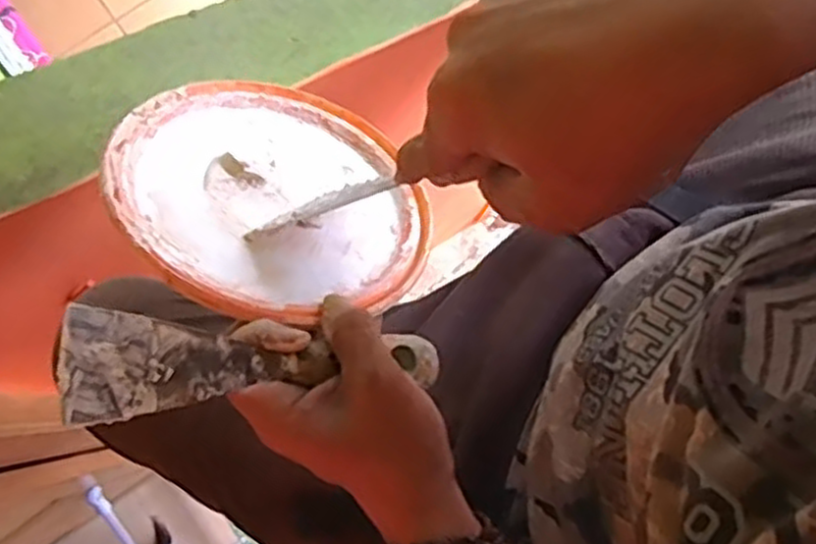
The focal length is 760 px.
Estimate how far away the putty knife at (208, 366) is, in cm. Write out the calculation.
Edge pixels: (56, 354), (430, 387)
Real span across the view ~ 16.6 cm
Apparent span = sqrt((430 - 56)**2 + (387 - 354)**2) = 375 px
Distance = focal length * real span / apparent span = 760 * 16.6 / 375 = 33.6 cm
